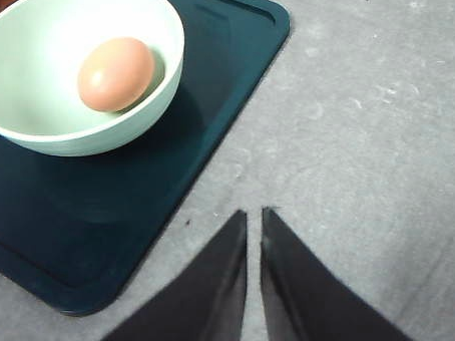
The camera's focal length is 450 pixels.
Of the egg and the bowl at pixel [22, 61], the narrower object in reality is the egg.
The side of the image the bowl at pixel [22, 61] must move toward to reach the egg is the right.
